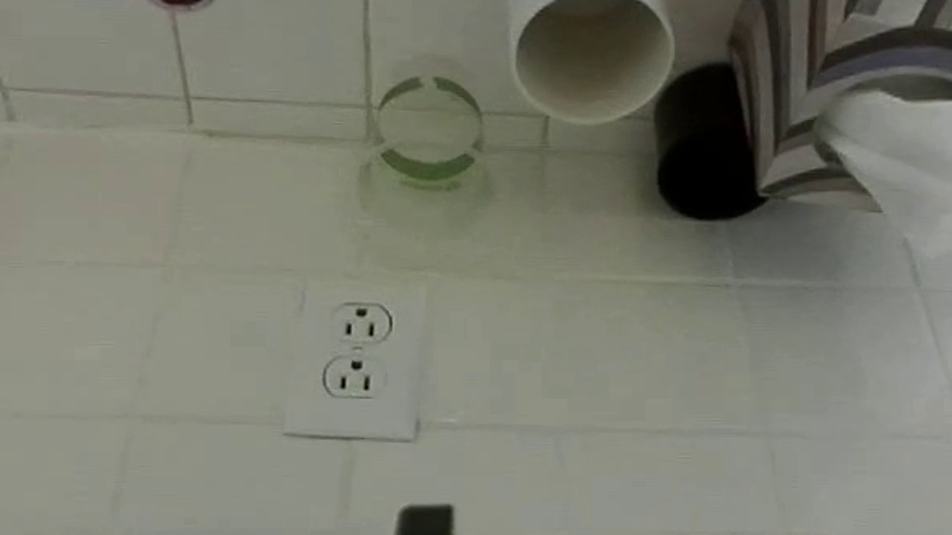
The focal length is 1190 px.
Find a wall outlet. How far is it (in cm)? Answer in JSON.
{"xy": [355, 360], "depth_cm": 65.0}
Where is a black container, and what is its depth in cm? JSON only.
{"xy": [703, 133], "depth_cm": 68.1}
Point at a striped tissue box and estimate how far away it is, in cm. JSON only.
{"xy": [889, 8], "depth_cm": 54.5}
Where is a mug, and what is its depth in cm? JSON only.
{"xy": [594, 41], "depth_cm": 61.1}
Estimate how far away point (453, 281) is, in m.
0.689
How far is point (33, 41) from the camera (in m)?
0.697
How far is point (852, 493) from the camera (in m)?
0.613
